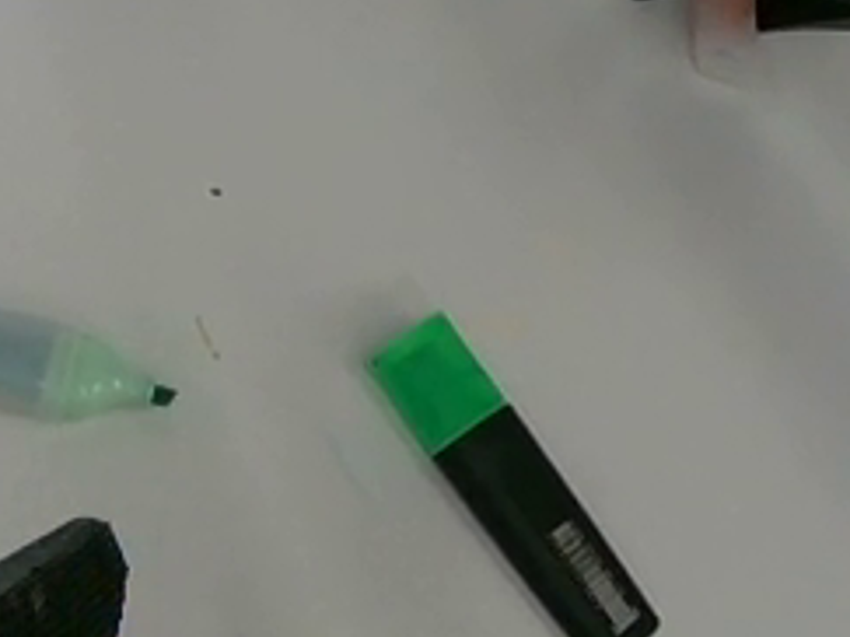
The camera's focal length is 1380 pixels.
- distance camera to the bright green cap at pixel (425, 369) (inches): 15
- distance camera to the black marker at pixel (466, 421) (inches): 14
- the bright green cap at pixel (425, 369) grasp width (inches): 1
